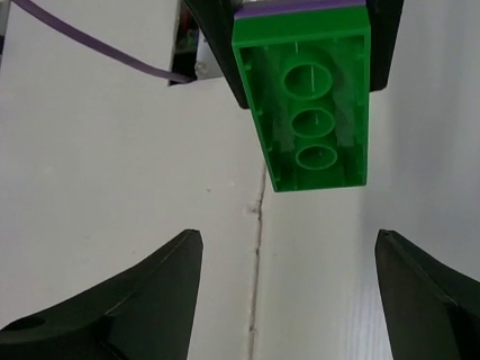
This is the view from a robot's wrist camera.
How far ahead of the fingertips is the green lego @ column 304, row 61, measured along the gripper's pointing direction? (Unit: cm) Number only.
1.0

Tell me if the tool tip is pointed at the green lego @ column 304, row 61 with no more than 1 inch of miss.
No

